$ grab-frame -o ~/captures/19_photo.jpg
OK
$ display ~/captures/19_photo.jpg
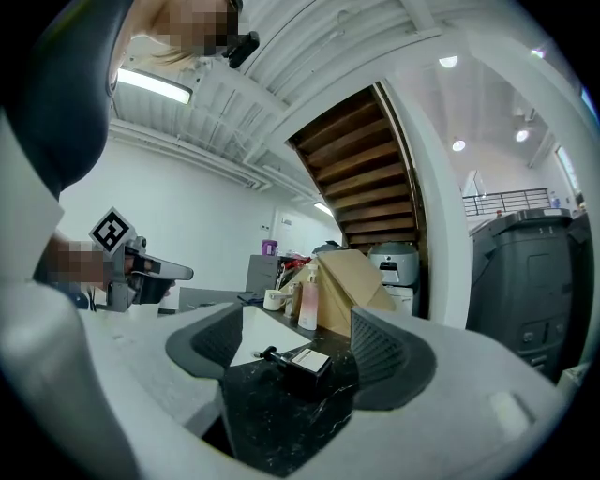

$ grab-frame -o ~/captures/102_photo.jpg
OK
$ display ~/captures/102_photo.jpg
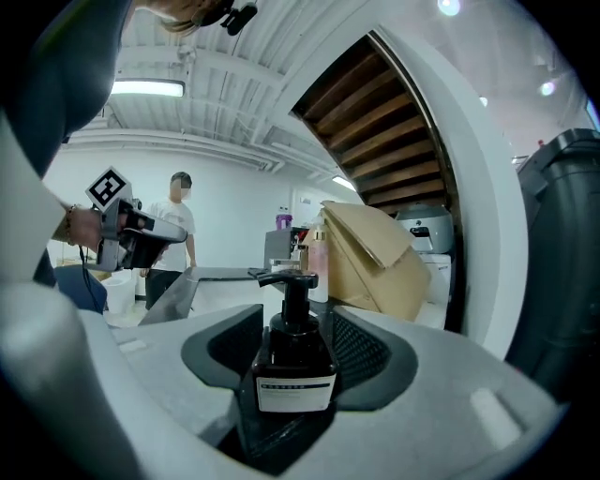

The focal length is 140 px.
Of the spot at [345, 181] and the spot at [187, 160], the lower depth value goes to the spot at [187, 160].
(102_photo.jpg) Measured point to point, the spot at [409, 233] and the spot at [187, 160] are 314 centimetres apart.
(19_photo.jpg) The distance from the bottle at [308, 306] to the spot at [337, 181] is 194 centimetres.
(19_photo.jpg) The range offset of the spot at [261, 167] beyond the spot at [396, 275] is 112 centimetres.
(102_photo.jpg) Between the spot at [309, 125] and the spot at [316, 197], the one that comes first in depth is the spot at [309, 125].
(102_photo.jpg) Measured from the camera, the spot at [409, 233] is 62 centimetres away.
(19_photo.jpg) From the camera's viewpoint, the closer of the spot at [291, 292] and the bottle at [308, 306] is the bottle at [308, 306].
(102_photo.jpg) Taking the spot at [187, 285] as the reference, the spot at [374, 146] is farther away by 98 centimetres.
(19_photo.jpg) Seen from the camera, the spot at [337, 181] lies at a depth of 201 centimetres.
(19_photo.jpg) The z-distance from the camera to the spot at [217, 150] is 211 centimetres.
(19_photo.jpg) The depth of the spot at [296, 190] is 279 centimetres.
